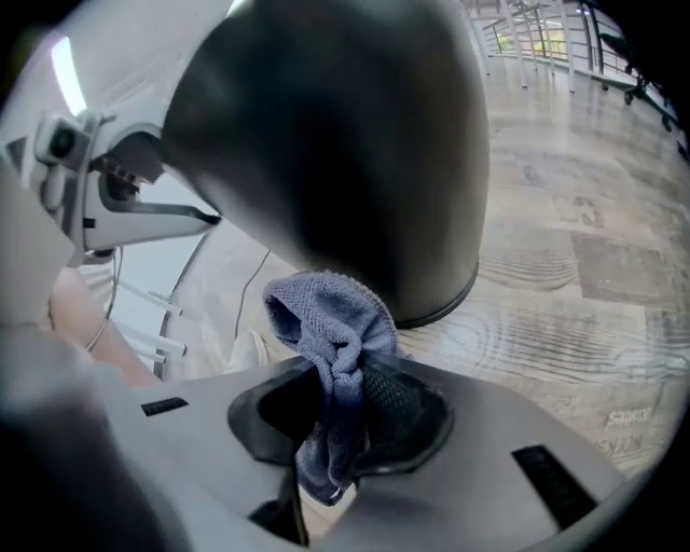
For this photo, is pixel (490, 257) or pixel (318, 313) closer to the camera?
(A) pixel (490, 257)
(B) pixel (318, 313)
B
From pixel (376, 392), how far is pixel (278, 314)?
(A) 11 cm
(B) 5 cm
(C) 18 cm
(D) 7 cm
D
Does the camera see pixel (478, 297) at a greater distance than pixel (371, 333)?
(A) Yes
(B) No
A
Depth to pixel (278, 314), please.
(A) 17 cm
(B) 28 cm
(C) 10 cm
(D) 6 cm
C
